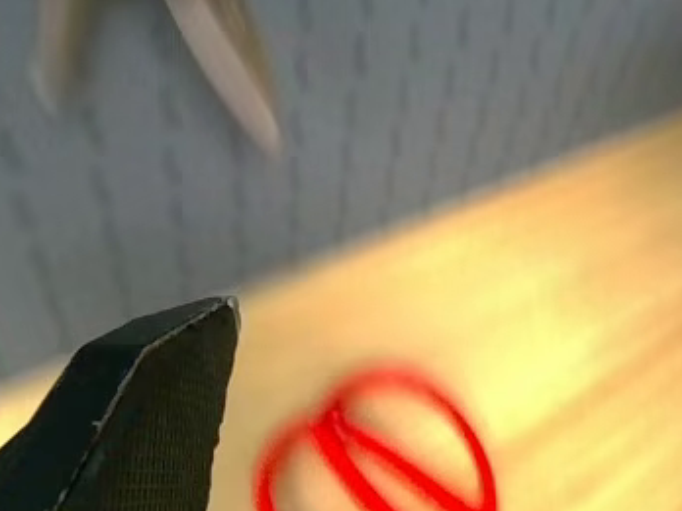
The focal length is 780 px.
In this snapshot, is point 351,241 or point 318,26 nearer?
point 318,26

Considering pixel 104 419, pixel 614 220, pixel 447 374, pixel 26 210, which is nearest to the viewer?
pixel 104 419

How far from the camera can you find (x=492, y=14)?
302 millimetres

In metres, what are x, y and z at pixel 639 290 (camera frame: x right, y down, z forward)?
(0.143, 0.017, 0.357)

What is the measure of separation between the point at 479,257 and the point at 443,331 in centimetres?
4.9

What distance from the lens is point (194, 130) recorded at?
26.3cm

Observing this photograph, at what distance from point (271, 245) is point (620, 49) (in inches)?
7.66

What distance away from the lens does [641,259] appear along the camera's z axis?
14.58 inches

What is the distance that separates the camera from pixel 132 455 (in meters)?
0.072

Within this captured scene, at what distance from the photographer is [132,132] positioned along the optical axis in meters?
0.248

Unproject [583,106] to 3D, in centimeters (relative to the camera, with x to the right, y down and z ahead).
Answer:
(12.3, -7.6, 38.3)

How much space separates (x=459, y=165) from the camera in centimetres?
36.2

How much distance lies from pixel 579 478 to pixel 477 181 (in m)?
0.153

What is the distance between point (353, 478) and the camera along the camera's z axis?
0.283m

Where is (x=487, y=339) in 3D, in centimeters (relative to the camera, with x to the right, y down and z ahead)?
(6.4, 3.7, 33.3)

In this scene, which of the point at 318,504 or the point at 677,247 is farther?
the point at 677,247

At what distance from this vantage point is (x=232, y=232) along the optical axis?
31.3cm

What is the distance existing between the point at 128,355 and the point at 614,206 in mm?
356

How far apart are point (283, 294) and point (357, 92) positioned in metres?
0.096

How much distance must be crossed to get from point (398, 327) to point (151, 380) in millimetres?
260

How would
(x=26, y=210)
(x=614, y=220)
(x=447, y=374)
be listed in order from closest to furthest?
(x=26, y=210), (x=447, y=374), (x=614, y=220)

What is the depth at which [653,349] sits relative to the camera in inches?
13.20
